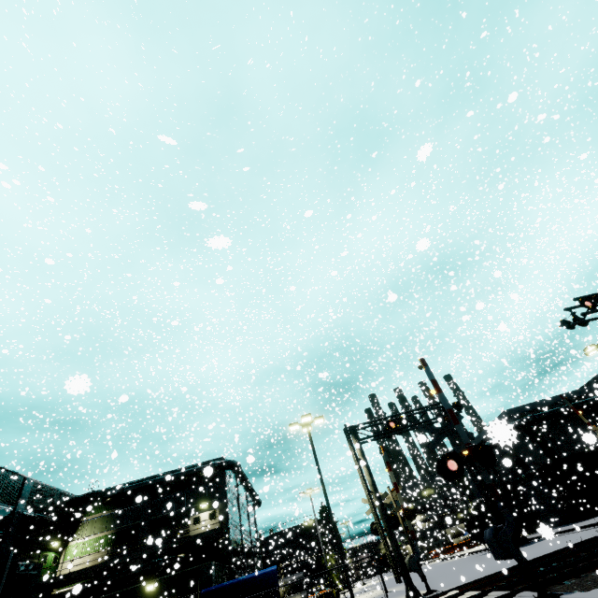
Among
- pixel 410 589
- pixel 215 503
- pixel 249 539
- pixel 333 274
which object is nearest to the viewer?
pixel 215 503

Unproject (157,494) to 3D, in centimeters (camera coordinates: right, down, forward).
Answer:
(-1549, 2142, 3272)

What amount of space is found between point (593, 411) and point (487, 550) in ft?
69.0

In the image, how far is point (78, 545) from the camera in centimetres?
2992

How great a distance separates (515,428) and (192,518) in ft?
119

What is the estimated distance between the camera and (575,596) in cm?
726

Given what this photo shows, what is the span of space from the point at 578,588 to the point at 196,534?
1140 inches

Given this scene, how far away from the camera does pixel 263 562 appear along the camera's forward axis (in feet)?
203

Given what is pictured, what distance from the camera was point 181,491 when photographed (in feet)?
108

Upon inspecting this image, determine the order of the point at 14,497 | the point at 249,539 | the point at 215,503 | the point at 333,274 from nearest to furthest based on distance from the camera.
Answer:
the point at 215,503, the point at 333,274, the point at 14,497, the point at 249,539

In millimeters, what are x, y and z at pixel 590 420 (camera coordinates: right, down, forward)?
(31150, 13050, 32000)

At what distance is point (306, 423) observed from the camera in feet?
67.8

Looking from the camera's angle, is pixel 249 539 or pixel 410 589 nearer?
pixel 410 589

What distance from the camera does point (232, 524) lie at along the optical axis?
3281cm

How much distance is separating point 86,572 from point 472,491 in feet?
162

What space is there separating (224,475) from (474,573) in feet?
79.4

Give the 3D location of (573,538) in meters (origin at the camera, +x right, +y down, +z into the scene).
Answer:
(19.30, 16.87, 21.05)

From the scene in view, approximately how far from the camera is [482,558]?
29984mm

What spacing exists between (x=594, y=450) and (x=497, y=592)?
33.6 m

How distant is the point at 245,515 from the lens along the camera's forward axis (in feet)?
140

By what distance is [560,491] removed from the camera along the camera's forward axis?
30781 mm

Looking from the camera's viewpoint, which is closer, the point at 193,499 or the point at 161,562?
the point at 161,562

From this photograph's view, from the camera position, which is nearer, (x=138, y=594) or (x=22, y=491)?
(x=138, y=594)
